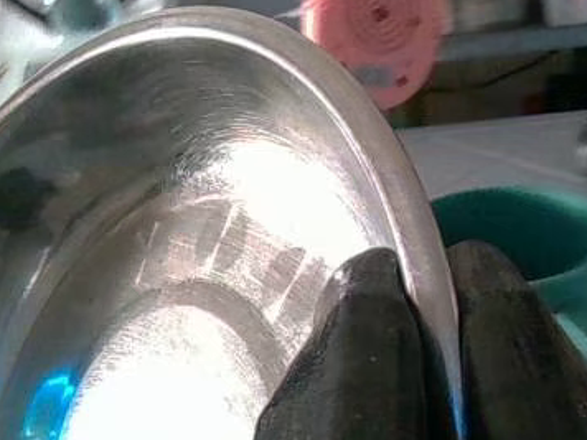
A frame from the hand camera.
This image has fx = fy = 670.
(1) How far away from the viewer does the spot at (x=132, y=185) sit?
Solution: Its depth is about 6.8 in.
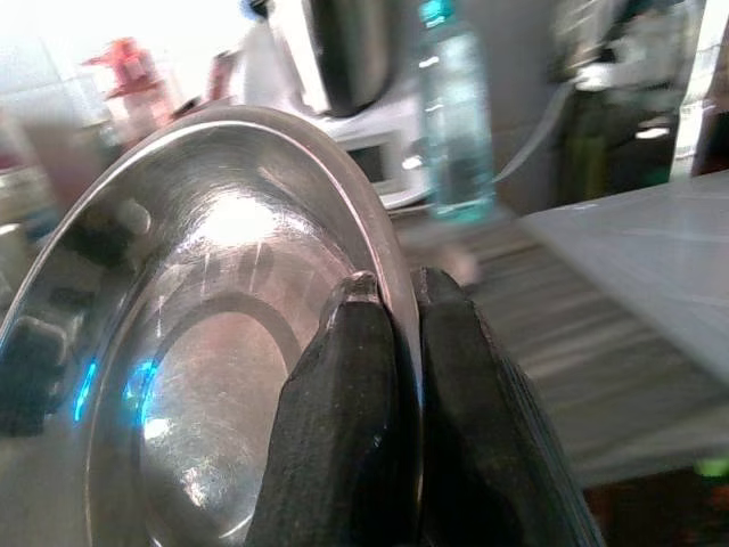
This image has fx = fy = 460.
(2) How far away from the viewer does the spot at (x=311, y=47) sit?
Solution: Its depth is about 22.1 in.
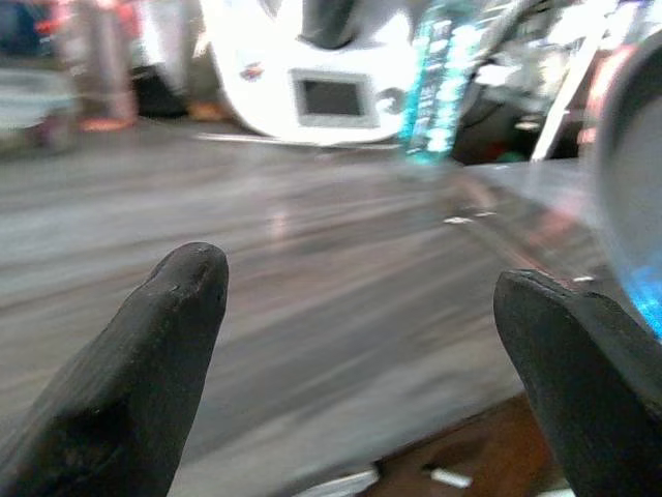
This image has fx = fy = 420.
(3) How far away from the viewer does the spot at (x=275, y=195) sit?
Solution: Its depth is about 16.3 in.
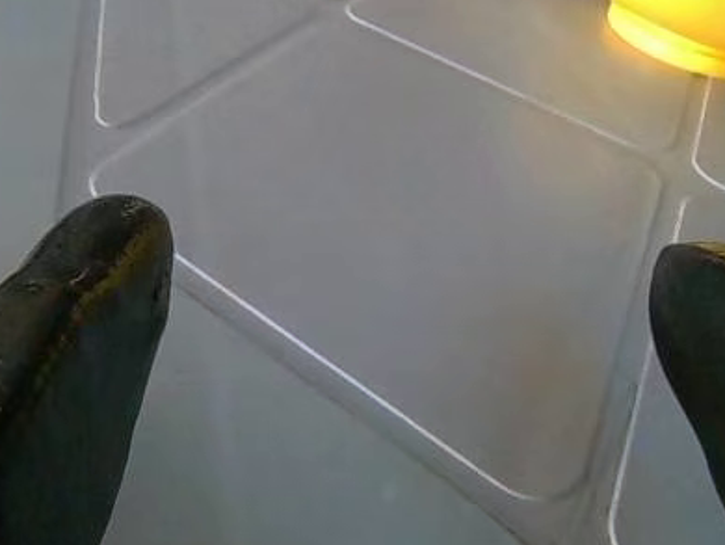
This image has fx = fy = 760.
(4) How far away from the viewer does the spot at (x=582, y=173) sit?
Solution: Its depth is about 7.0 in.
